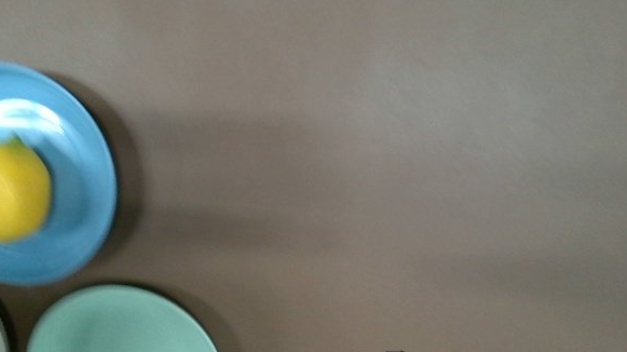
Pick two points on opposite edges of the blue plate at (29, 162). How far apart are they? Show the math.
Actual size ≈ 19.6 cm
Endpoints: (29, 69), (29, 284)
Size in pixels = 284 - 69 = 215 px
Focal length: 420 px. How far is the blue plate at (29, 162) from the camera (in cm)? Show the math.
Depth = focal length * actual size / size in pixels = 420 * 19.6 / 215 = 38.3 cm
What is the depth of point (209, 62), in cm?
36.2
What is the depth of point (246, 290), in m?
0.404
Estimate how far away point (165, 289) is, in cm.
40.9
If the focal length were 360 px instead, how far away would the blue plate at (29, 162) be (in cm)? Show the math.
Depth = focal length * actual size / size in pixels = 360 * 19.6 / 215 = 32.8 cm
